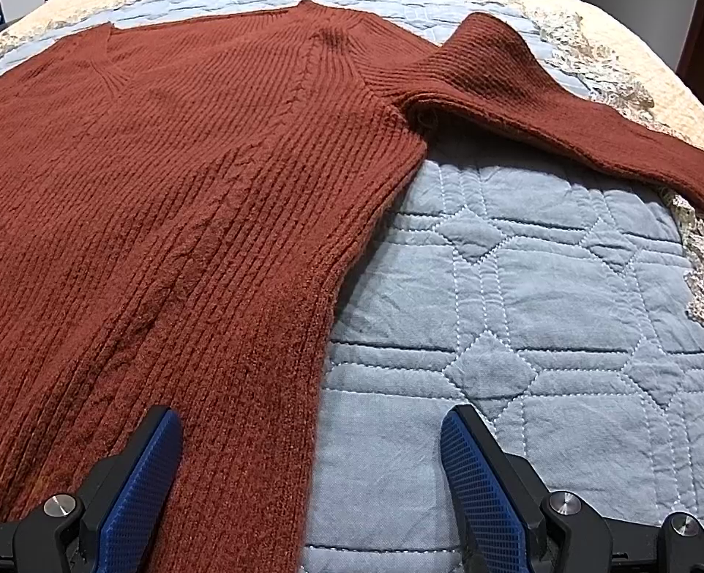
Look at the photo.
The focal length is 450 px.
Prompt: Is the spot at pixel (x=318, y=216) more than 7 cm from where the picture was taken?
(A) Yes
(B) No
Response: (A)

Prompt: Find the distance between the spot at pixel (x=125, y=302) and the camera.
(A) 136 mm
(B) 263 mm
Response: (A)

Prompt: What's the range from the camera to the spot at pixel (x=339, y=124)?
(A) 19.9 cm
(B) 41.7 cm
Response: (A)

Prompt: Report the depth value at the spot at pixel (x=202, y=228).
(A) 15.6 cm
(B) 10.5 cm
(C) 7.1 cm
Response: (A)

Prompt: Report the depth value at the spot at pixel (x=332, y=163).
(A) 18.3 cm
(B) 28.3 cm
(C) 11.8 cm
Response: (A)

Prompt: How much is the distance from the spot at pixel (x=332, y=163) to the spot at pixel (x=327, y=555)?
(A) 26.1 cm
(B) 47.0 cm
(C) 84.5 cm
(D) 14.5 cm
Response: (D)

